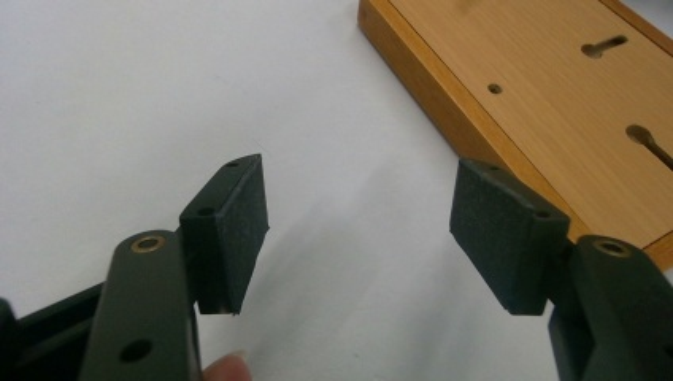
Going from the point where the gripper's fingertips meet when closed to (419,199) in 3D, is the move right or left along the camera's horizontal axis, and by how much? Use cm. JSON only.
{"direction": "right", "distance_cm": 3.0}

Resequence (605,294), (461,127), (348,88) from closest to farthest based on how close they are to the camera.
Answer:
1. (605,294)
2. (461,127)
3. (348,88)

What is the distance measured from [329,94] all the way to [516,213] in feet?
0.369

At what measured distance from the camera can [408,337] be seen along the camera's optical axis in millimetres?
117

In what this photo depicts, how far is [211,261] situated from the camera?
0.075 meters

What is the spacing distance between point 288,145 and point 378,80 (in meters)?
0.060

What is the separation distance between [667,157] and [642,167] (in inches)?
0.51

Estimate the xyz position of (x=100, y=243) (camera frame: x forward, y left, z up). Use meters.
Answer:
(0.126, 0.087, -0.019)

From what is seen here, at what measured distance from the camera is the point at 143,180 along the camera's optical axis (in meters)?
0.139

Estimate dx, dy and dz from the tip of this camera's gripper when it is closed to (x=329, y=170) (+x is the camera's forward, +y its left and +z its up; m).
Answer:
(0.039, 0.008, 0.004)

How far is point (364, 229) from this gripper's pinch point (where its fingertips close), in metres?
0.034

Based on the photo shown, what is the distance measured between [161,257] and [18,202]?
4.34 inches

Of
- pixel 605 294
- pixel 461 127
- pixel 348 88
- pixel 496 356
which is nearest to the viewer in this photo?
pixel 605 294

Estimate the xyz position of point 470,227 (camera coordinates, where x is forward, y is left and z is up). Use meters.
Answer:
(0.096, -0.037, -0.010)

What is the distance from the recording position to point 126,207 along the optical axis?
13.3 centimetres

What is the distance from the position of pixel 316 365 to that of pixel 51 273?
0.098m

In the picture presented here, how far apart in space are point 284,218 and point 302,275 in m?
0.024

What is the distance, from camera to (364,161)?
0.150 metres

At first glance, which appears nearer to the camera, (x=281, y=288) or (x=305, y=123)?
(x=281, y=288)

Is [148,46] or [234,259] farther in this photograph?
[148,46]

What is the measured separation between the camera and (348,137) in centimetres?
15.6

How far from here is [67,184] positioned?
13.6cm

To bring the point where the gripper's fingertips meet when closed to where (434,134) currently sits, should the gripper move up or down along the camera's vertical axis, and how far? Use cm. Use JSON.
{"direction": "up", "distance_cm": 2.1}

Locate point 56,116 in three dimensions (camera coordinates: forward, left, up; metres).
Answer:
(0.151, 0.124, 0.033)

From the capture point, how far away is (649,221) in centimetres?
11.9

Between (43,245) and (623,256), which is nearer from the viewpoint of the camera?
(623,256)

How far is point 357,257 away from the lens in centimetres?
12.9
